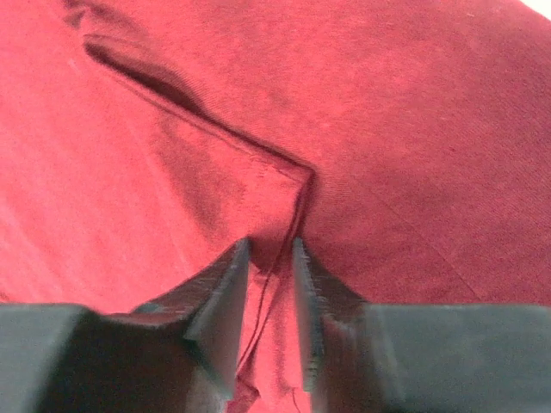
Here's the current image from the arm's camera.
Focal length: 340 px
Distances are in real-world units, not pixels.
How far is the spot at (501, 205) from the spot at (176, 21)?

4.8 in.

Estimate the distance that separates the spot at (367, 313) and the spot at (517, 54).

3.4 in.

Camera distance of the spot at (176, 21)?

4.4 in.

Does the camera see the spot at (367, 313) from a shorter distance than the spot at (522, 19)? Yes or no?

Yes.

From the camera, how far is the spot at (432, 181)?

4.3 in.

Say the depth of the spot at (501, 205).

4.2 in.

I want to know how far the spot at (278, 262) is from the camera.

6.0 in.

